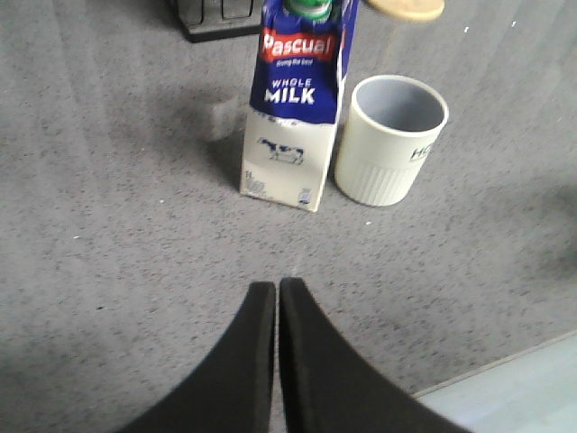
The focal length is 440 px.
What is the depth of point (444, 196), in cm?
43.8
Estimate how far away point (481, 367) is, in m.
0.333
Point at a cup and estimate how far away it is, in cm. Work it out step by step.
Position in the image: (398, 113)
Endpoints: (376, 204), (407, 77)
Size in pixels = sqrt((407 - 376)**2 + (204 - 77)**2) = 131 px
True size ~ 11.9 cm
Distance from the camera = focal length * true size / size in pixels = 440 * 11.9 / 131 = 40.0 cm
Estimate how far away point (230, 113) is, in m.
0.494
